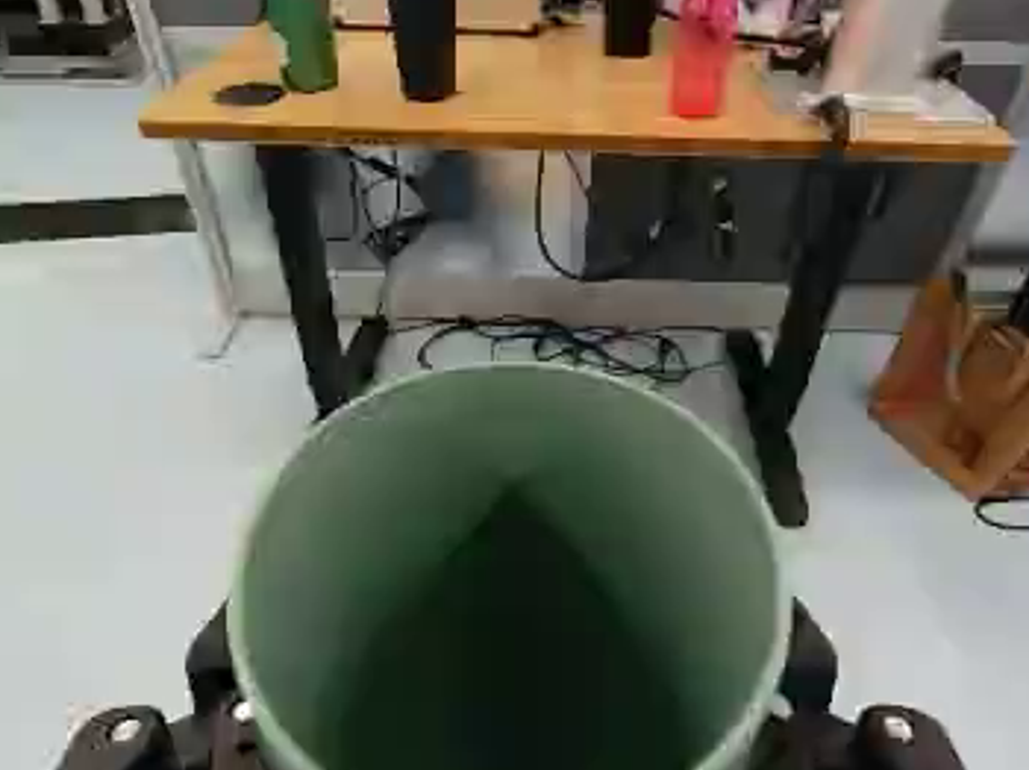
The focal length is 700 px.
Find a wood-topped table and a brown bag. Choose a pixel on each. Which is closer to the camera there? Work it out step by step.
Wood-topped table: pixel (539, 119), depth ≈ 86.5 cm
Brown bag: pixel (992, 398), depth ≈ 124.7 cm
Compare the depths: 86.5 < 124.7
Closer: wood-topped table
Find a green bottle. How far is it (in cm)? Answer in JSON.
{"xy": [304, 16], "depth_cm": 86.7}
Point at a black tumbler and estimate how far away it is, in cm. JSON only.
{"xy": [427, 27], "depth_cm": 85.0}
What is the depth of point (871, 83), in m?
0.85
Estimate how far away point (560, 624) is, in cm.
15.6
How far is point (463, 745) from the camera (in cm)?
17.9
